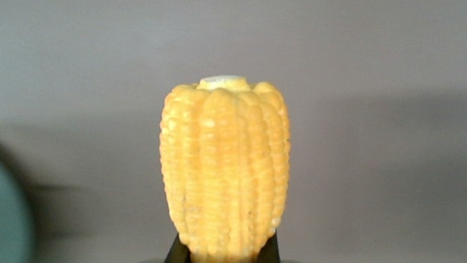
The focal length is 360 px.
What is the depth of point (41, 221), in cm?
46.4
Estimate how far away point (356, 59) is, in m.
0.362
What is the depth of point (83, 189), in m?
0.445
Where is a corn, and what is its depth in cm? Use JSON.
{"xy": [225, 126], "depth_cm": 12.2}
